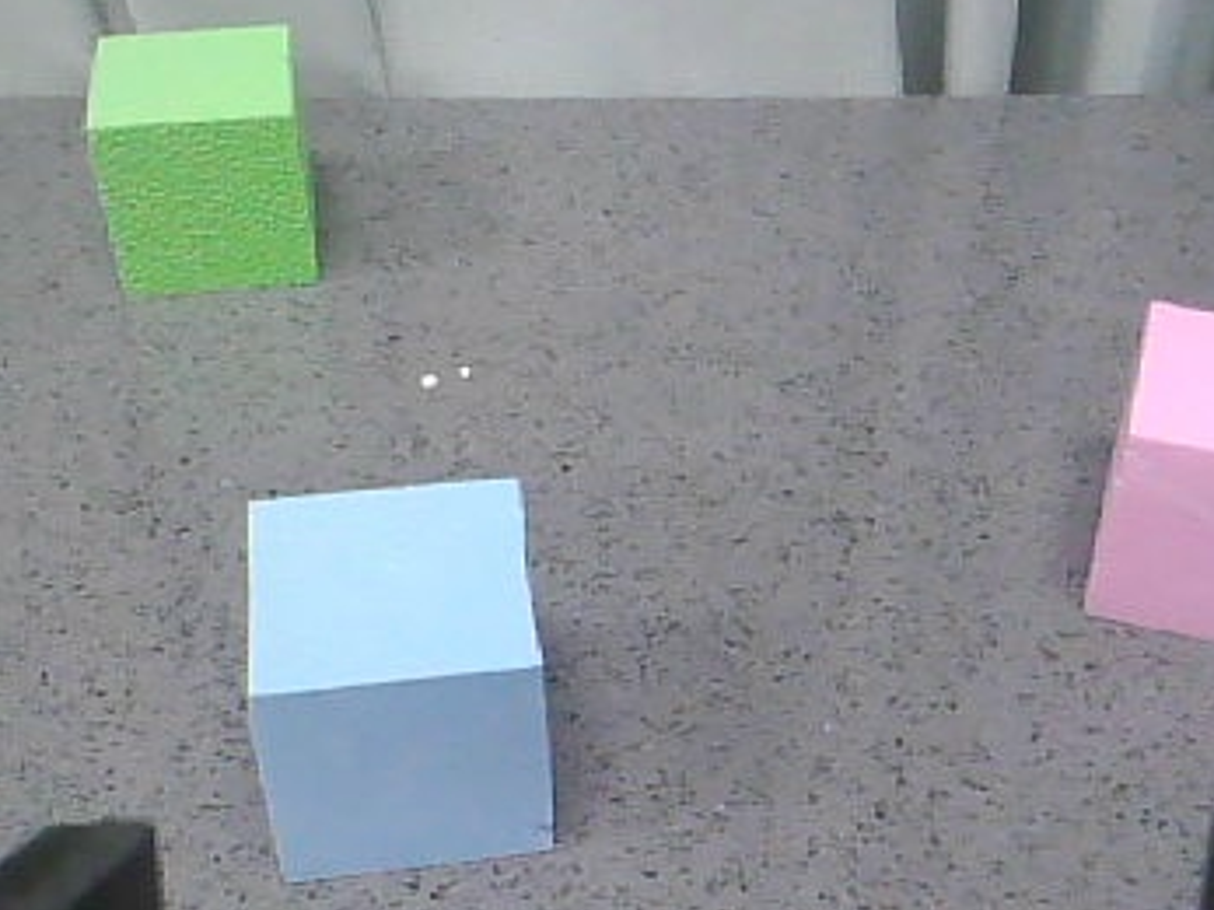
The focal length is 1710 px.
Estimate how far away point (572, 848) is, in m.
0.385
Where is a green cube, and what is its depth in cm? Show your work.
Pixel: (190, 110)
Opposite edges: (189, 33), (210, 288)
Size in pixels = sqrt((210 - 189)^2 + (288 - 33)^2) = 256 px
Physical size ≈ 8.1 cm
Depth = focal length * physical size / size in pixels = 1710 * 8.1 / 256 = 54.1 cm
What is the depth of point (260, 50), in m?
0.546
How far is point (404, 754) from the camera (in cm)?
35.4
